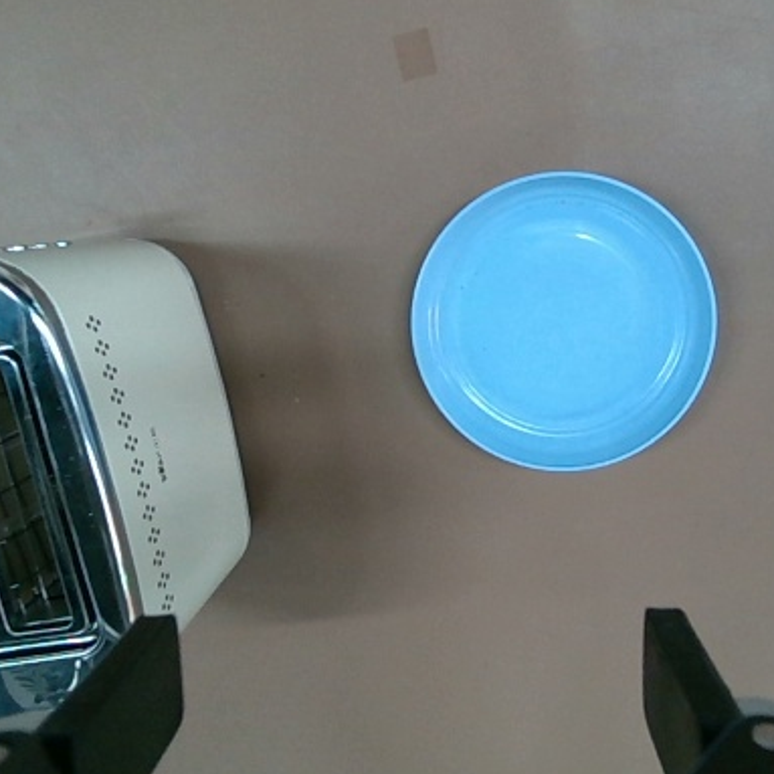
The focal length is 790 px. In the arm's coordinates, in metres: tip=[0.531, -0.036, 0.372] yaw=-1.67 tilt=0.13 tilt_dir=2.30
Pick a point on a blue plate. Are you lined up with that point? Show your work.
Blue plate: at (566, 302)
Spot straight below the gripper: (499, 323)
Offset right in the image ≈ 0.046 m
Offset up in the image ≈ 0.014 m
Image right, in the arm's axes = (cos(yaw), sin(yaw)) = (cos(-1.67), sin(-1.67)) = (-0.099, -0.995)
Image up, in the arm's axes = (-sin(yaw), cos(yaw)) = (0.995, -0.099)
Move = offset right · image right + offset up · image up = 0.046 · (-0.099, -0.995) + 0.014 · (0.995, -0.099) = (0.009, -0.047) m
Target = tip + move = (0.531, -0.036) + (0.009, -0.047) = (0.540, -0.083) m
Distance to move = √(0.009² + (-0.047)²) = 0.048 m
Lined up (within 0.02 m)? 0.048 ≥ 0.02, so no
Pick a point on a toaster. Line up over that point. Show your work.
Toaster: at (59, 362)
Spot straight below the gripper: (499, 323)
Offset right in the image ≈ -0.204 m
Offset up in the image ≈ 0.012 m (as if seen from straight overhead; perspective puts the point's pixel below the landing spot)
Image right, in the arm's axes = (cos(yaw), sin(yaw)) = (cos(-1.67), sin(-1.67)) = (-0.099, -0.995)
Image up, in the arm's axes = (-sin(yaw), cos(yaw)) = (0.995, -0.099)
Move = offset right · image right + offset up · image up = -0.204 · (-0.099, -0.995) + 0.012 · (0.995, -0.099) = (0.032, 0.202) m
Target = tip + move = (0.531, -0.036) + (0.032, 0.202) = (0.563, 0.166) m
Distance to move = √(0.032² + 0.202²) = 0.205 m
Lined up before moving (within 0.02 m)? 0.205 ≥ 0.02, so no
